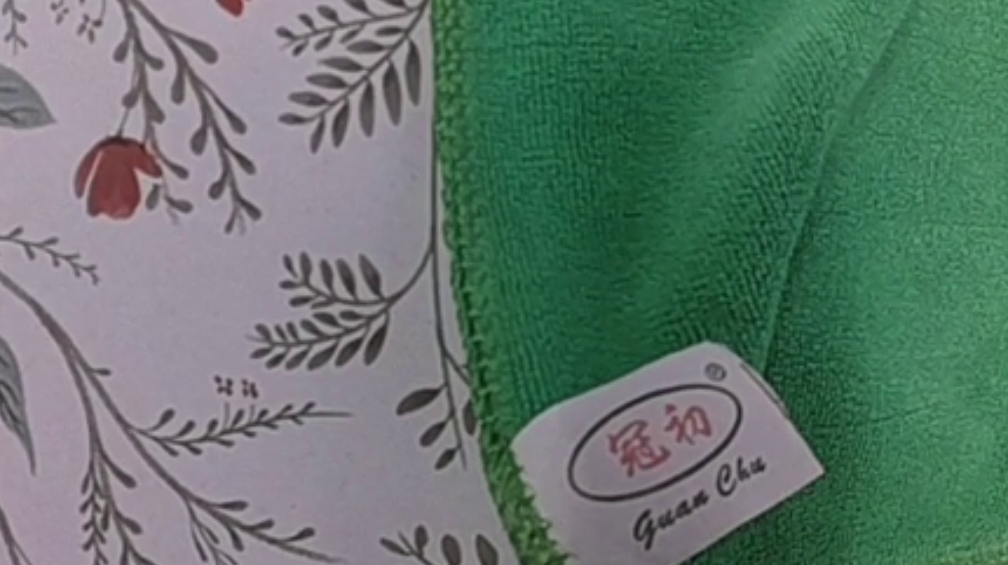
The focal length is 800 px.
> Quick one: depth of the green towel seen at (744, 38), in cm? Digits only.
13.3
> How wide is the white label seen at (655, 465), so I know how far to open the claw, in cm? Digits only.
3.9
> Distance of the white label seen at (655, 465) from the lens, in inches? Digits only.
4.6
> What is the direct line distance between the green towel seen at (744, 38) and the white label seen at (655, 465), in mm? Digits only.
73
